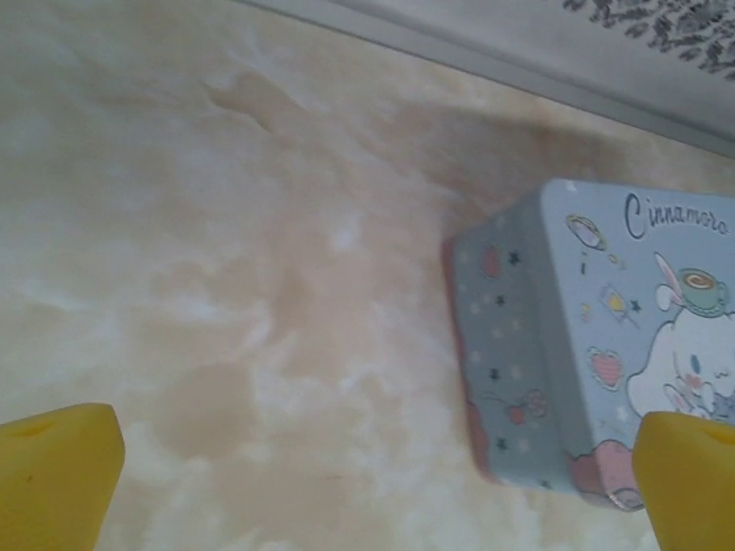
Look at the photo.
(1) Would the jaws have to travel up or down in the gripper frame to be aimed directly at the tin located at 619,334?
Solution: down
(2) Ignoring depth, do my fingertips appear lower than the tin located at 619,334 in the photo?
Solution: yes
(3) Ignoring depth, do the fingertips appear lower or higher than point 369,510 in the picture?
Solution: higher
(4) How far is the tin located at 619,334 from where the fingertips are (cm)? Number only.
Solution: 14.7
